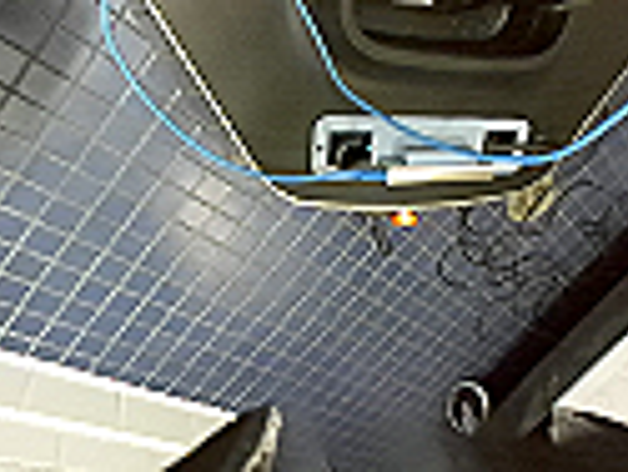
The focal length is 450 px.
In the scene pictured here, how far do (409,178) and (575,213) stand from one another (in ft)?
2.65

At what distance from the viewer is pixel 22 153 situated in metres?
0.62

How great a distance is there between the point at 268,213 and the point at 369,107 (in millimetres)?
422

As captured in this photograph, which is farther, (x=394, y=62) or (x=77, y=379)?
(x=77, y=379)

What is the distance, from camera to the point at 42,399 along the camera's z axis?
716 mm

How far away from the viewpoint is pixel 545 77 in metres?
0.42

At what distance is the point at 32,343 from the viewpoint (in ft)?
2.44

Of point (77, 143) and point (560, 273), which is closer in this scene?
point (77, 143)

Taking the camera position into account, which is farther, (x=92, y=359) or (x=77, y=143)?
(x=92, y=359)

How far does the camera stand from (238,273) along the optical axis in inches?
31.51

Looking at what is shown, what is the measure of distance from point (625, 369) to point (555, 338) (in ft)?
0.99

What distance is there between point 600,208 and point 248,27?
99.2 centimetres

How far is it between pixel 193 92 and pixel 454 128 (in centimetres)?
39.2

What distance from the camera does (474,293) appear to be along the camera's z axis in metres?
1.02

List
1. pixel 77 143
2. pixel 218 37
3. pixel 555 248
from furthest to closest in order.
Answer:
pixel 555 248
pixel 77 143
pixel 218 37

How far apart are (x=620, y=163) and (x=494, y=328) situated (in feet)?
1.56

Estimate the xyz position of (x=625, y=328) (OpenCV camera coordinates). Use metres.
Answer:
(0.657, 0.196, 0.907)

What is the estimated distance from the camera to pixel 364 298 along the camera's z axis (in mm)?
926

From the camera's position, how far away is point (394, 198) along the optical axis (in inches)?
16.56

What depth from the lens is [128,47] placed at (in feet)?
1.97

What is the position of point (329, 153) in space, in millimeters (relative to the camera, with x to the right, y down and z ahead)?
(13, -71, 387)

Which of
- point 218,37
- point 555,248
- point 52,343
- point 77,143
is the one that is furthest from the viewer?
point 555,248

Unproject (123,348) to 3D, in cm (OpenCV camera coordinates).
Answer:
(-33.3, 19.9, 79.8)
